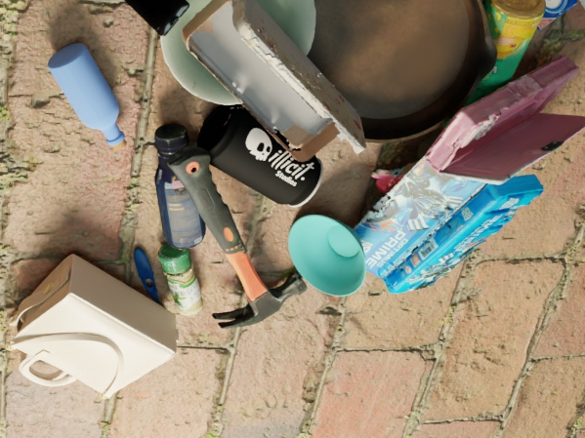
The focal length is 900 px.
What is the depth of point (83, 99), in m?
0.99
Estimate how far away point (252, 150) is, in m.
1.05
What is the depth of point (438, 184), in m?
1.15
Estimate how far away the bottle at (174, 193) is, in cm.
110.1
